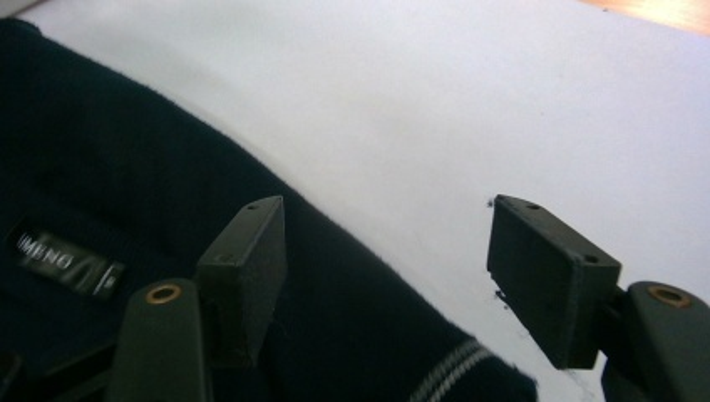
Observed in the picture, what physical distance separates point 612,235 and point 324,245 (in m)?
0.14

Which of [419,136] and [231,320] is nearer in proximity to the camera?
[231,320]

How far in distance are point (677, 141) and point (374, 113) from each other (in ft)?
0.57

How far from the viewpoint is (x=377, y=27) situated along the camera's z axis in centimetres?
27.7

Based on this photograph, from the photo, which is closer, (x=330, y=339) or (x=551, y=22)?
(x=330, y=339)

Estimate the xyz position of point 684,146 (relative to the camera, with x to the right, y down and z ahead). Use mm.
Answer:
(186, -31, 203)

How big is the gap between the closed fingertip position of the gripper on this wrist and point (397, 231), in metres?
0.08

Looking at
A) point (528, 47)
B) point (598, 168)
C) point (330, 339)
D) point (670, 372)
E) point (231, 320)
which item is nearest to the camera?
point (670, 372)

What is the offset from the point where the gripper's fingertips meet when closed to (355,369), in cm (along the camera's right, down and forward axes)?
(-0.8, 4.9, 1.2)

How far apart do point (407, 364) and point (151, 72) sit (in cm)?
27.2

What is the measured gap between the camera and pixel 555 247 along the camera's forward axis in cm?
7.5

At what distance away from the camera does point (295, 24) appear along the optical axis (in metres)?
0.29

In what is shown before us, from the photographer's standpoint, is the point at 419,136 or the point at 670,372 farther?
the point at 419,136

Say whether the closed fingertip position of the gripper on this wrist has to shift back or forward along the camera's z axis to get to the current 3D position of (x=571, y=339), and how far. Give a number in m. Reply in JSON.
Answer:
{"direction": "back", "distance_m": 0.042}

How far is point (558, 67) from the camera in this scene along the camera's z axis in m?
0.24

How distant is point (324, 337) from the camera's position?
138 millimetres

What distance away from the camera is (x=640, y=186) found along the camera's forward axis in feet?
0.63

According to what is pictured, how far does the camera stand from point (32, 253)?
169mm

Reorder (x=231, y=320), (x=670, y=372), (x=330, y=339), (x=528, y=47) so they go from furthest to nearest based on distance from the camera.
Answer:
(x=528, y=47) → (x=330, y=339) → (x=231, y=320) → (x=670, y=372)

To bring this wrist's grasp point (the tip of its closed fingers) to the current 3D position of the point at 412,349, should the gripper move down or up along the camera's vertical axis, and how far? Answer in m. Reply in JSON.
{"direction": "down", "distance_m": 0.038}

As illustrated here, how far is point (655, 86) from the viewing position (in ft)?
0.74

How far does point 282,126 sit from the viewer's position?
0.23m

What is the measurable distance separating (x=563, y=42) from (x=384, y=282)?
227 mm

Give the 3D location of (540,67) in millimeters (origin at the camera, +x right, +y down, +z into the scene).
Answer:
(125, -90, 243)

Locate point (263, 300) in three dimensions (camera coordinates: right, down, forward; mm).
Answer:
(-20, 23, 83)

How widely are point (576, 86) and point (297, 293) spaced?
21.6 cm
